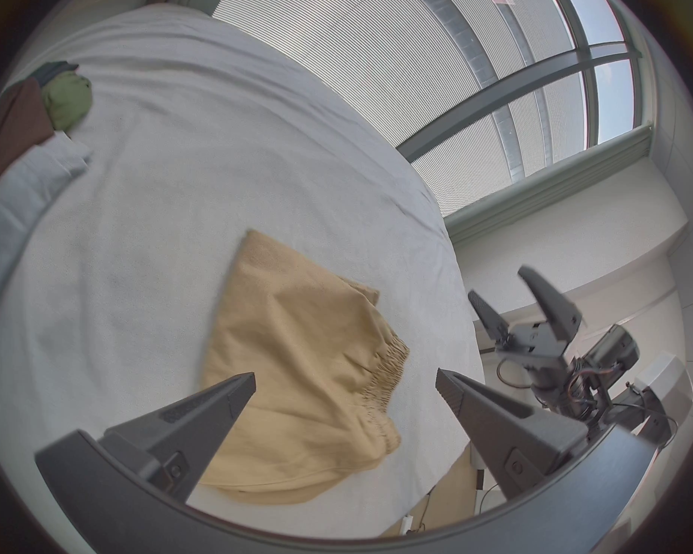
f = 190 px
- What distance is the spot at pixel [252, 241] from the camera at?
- Approximately 18.8 cm
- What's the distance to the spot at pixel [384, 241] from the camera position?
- Approximately 43.1 cm
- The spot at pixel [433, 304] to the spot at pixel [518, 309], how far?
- Approximately 147.5 cm
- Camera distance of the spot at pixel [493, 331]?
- Approximately 20.0 cm
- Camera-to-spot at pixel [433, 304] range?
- Approximately 52.2 cm
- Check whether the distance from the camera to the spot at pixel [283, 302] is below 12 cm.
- No
